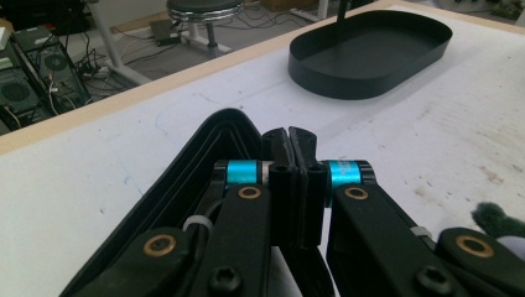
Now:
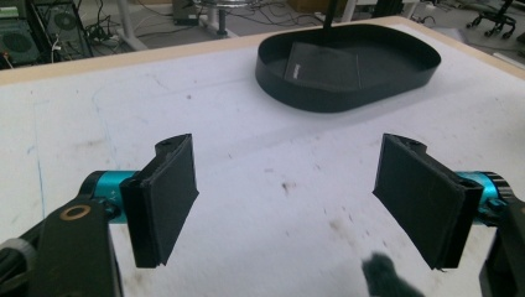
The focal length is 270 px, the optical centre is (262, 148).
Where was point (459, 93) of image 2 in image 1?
[475, 58]
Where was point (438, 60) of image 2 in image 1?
[450, 32]
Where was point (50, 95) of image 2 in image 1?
[117, 130]
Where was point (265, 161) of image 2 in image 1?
[335, 150]
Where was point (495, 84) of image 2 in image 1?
[503, 44]
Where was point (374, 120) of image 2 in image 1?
[412, 96]
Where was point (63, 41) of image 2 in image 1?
[57, 82]
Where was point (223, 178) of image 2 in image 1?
hidden
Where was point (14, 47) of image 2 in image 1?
[13, 97]
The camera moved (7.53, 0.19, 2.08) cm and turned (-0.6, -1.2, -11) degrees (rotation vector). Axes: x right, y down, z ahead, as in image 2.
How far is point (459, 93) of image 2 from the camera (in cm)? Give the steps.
Same point in image 1: (475, 58)
Lens distortion: small
Corrected for the turn = (475, 58) rotated by (0.6, 1.2, 11) degrees = (499, 97)
Parallax in x = 499 - 459 = 40 px
Pixels from centre = 499 - 262 = 237 px
Depth = (focal length × move right - pixels from centre × move ahead) / parallax = (270 × 7.53 - 237 × 2.08) / 40 = (2033.1 - 492.96) / 40 = 1540.14 / 40 = 38.5 cm
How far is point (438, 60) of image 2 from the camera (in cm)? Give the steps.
Same point in image 1: (450, 32)
Lens distortion: small
Corrected for the turn = (450, 32) rotated by (0.6, 1.2, 11) degrees = (479, 66)
Parallax in x = 479 - 438 = 41 px
Pixels from centre = 479 - 262 = 217 px
Depth = (focal length × move right - pixels from centre × move ahead) / parallax = (270 × 7.53 - 217 × 2.08) / 41 = (2033.1 - 451.36) / 41 = 1581.74 / 41 = 38.6 cm
